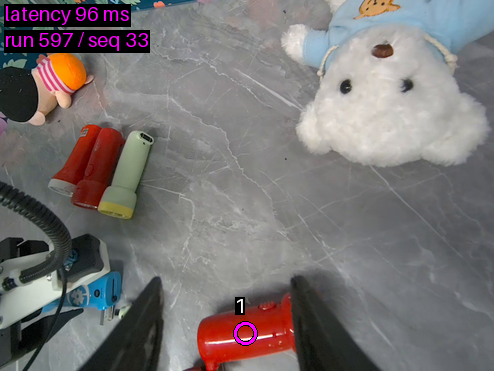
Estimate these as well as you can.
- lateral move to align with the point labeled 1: right 2.1 cm
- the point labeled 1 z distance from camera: 21.3 cm
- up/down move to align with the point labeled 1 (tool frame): down 14.2 cm
